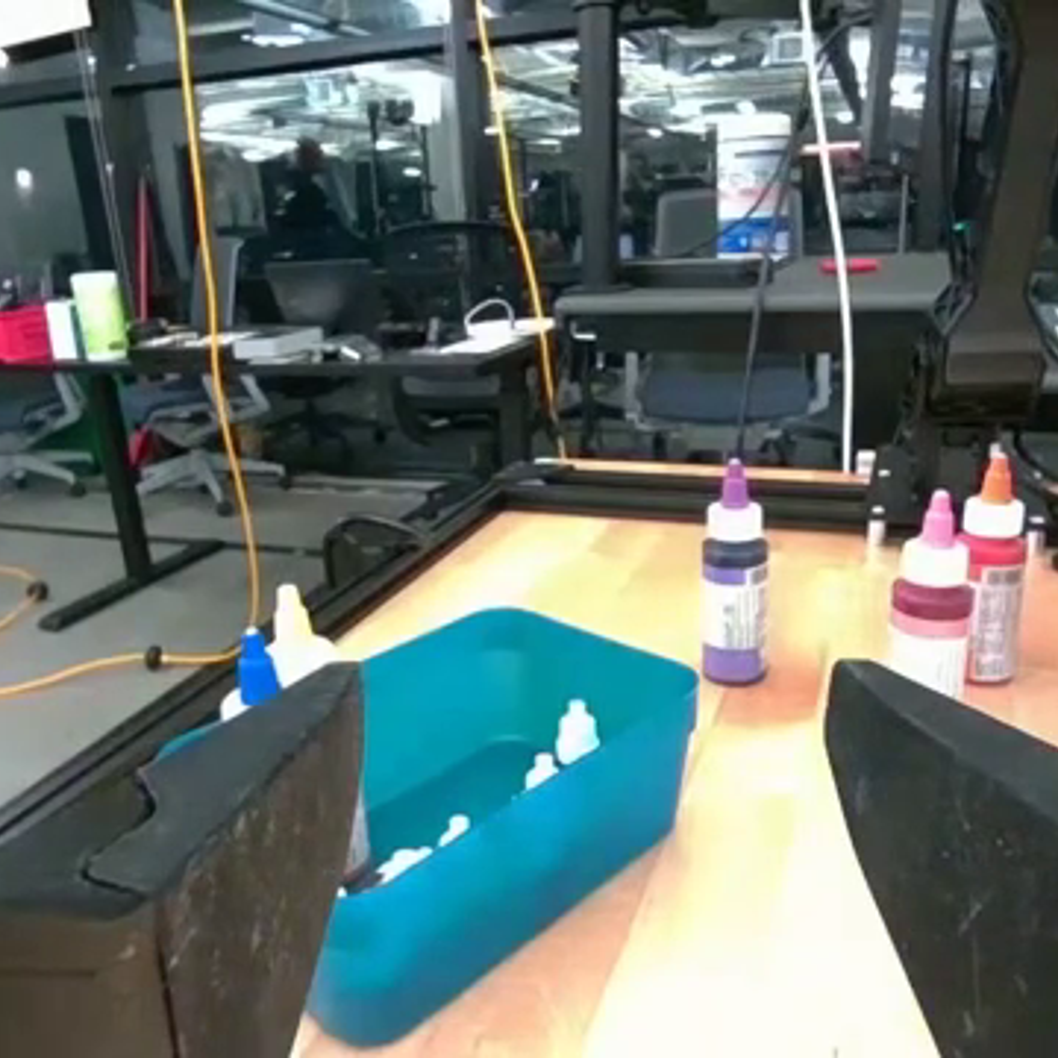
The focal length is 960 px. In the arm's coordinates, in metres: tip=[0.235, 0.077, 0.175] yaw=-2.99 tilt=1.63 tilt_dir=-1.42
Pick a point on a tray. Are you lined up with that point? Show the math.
Tray: at (542, 856)
Spot straight below the gripper: below the picture
Offset right in the picture: about -0.008 m
Offset up in the picture: about 0.180 m
Picture right, in the arm's axes = (cos(yaw), sin(yaw)) = (cos(-2.99), sin(-2.99)) = (-0.989, -0.151)
Picture up, in the arm's axes = (-sin(yaw), cos(yaw)) = (0.151, -0.989)
Move = offset right * picture right + offset up * picture up = -0.008 * (-0.989, -0.151) + 0.180 * (0.151, -0.989) = (0.035, -0.177) m
Goal = tip + move = (0.235, 0.077) + (0.035, -0.177) = (0.270, -0.100) m
Distance to move = sqrt(0.035^2 + (-0.177)^2) = 0.180 m
Lined up (within 0.02 m)? 0.180 >= 0.02, so no
